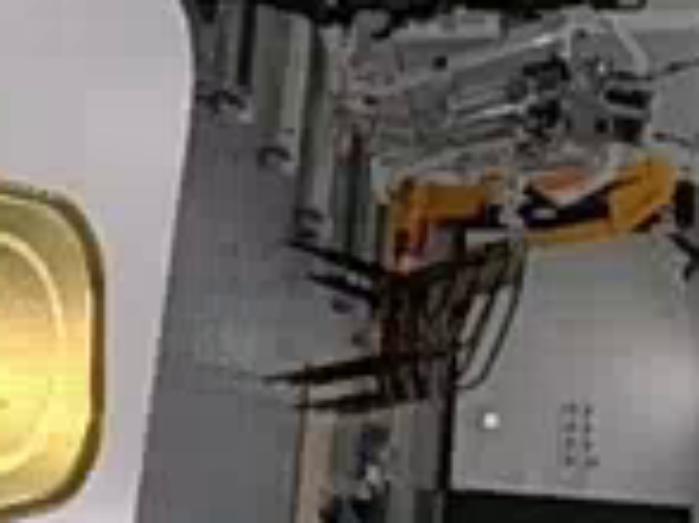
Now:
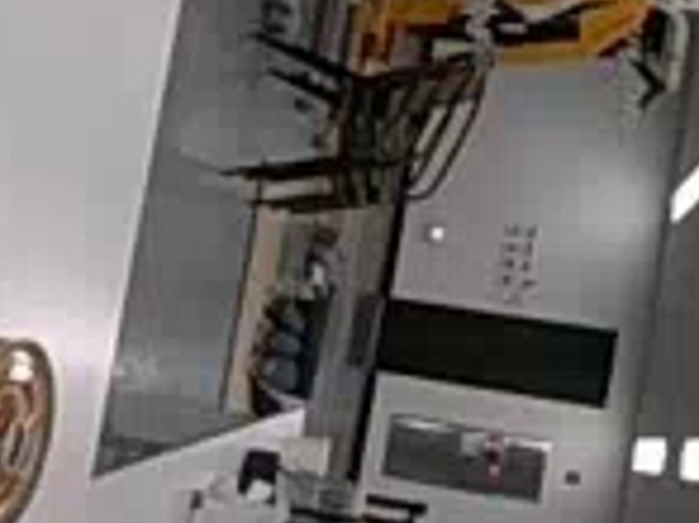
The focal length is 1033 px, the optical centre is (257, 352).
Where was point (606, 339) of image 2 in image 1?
[680, 516]
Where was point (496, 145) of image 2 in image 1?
[541, 327]
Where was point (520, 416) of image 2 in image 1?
out of view
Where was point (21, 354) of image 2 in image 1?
out of view
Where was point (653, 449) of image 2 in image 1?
out of view
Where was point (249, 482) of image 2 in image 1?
out of view
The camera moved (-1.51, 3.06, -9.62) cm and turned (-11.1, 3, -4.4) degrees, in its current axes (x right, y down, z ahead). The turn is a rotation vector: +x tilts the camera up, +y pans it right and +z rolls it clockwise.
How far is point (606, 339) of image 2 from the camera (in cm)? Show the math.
Same point in image 1: (680, 516)
Lens distortion: small
Without the rotation = (680, 516) rotated by (11.1, -3, 4.4) degrees = (607, 342)
Parallax in y = 342 − 339 = 3 px, too small to triangulate
Estimated depth ≈ 801.9 cm
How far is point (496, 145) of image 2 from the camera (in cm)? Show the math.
Same point in image 1: (541, 327)
Lens distortion: small
Without the rotation = (541, 327) rotated by (11.1, -3, 4.4) degrees = (498, 145)
Parallax in x = 498 − 496 = 2 px, too small to triangulate
Estimated depth ≈ 809.6 cm
